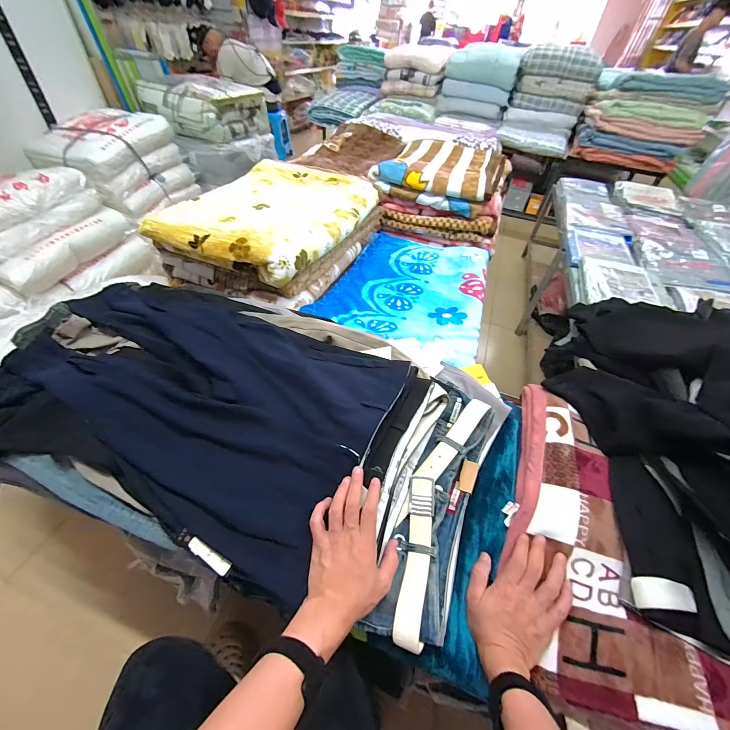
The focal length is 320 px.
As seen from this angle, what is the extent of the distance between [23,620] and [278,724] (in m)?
1.299

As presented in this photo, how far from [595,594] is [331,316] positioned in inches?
31.09

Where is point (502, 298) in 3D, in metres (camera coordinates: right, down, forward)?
(1.148, -0.563, 2.707)

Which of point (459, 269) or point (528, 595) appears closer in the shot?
point (528, 595)

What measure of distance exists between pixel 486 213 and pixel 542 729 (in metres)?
1.354

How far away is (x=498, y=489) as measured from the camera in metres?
0.550

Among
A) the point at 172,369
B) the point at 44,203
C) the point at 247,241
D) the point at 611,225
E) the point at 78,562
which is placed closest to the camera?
the point at 172,369

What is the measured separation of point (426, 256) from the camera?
4.096 feet

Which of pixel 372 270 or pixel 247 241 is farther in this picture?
pixel 372 270

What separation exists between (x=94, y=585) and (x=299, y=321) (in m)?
1.163

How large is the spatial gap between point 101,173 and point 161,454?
1.712 metres

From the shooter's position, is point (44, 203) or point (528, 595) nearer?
point (528, 595)

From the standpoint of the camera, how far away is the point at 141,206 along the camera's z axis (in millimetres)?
1746

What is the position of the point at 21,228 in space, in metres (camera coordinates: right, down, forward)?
(-1.431, -0.569, 1.338)

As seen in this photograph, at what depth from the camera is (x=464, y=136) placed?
5.940 feet

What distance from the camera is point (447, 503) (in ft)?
1.698

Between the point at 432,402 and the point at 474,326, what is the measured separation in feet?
1.602

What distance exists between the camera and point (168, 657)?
18.06 inches

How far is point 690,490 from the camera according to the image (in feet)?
1.584

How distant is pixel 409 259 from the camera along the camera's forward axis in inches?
48.52

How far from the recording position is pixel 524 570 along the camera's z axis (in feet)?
1.510

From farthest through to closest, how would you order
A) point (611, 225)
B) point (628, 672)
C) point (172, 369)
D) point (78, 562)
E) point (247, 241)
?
point (611, 225), point (78, 562), point (247, 241), point (172, 369), point (628, 672)

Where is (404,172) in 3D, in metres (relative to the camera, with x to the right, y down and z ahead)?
(0.153, -0.742, 1.244)
